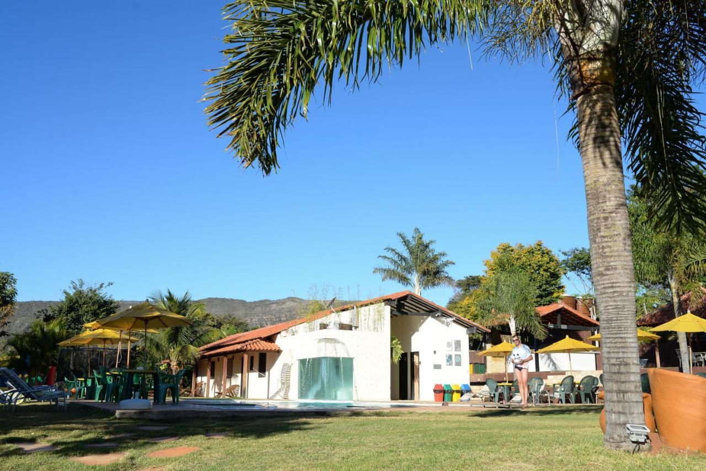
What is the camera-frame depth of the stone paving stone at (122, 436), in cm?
723.8
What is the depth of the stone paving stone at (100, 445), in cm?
637.9
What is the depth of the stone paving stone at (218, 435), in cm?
734.0
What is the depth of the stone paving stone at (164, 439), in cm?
691.4
